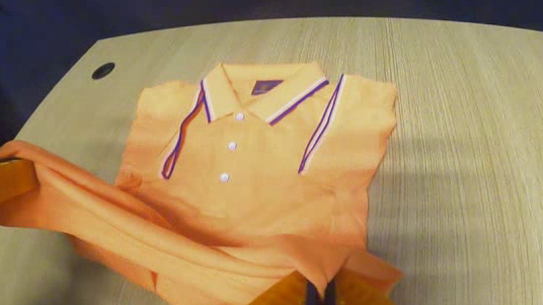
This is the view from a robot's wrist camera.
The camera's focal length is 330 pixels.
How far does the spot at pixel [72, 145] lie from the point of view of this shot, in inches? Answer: Approximately 17.3 inches.
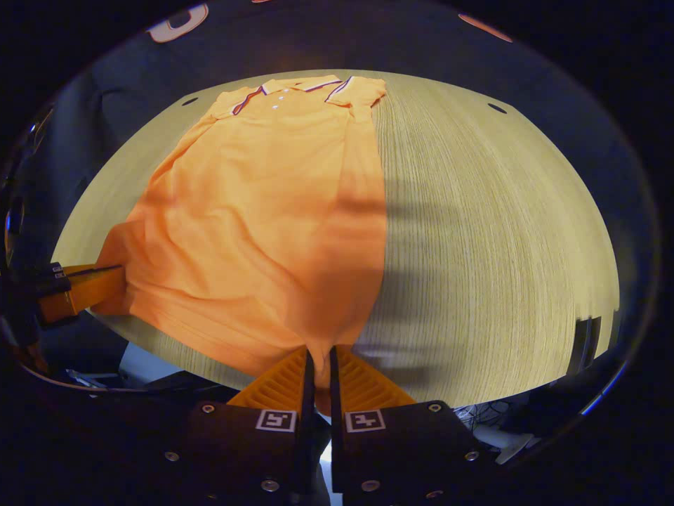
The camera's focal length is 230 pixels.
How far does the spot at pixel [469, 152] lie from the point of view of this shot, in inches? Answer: Approximately 8.5 inches.
